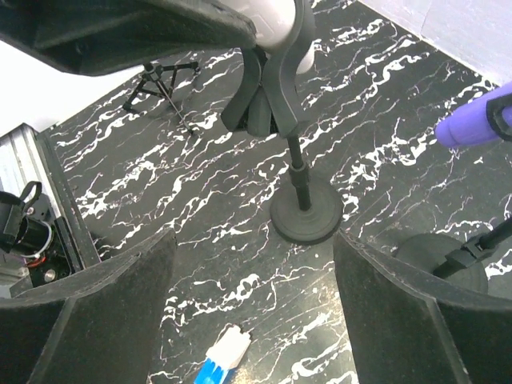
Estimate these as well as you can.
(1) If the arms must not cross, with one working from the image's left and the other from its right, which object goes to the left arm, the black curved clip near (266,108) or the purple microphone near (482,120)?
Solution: the black curved clip
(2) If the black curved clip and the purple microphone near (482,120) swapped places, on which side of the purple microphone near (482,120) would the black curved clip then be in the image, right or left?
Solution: right
